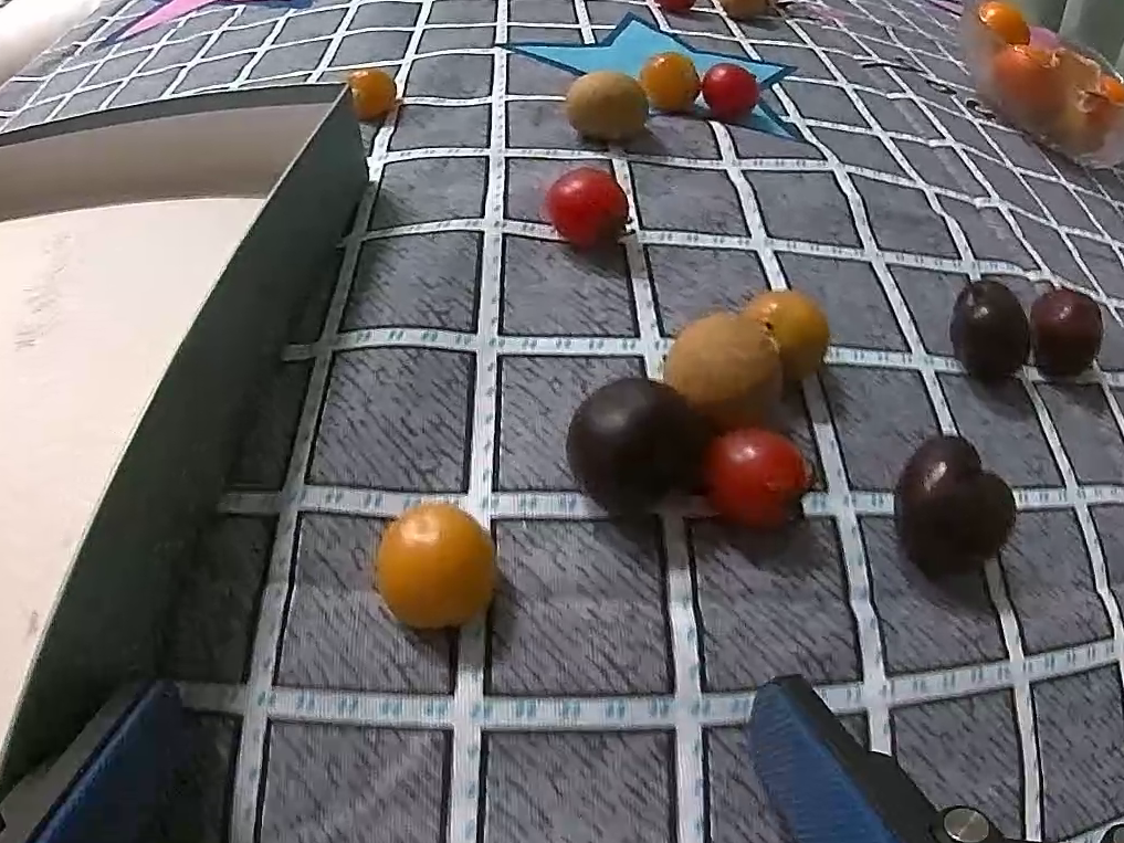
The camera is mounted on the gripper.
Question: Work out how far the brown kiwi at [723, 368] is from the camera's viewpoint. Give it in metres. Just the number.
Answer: 0.13

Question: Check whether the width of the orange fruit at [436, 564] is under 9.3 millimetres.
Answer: no

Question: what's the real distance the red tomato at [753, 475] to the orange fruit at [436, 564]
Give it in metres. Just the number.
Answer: 0.06

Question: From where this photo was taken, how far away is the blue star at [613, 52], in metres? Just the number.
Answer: 0.25

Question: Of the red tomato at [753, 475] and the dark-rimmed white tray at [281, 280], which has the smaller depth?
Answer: red tomato

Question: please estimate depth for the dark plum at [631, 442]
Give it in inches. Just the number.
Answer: 5

